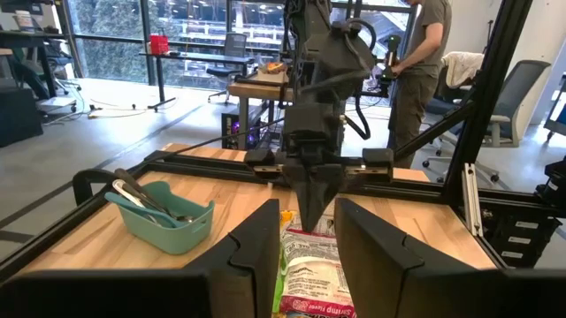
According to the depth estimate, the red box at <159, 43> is 3917 mm from the camera.
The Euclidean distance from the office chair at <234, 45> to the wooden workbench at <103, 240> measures 4285 mm.
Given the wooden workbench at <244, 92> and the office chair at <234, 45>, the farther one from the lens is the office chair.
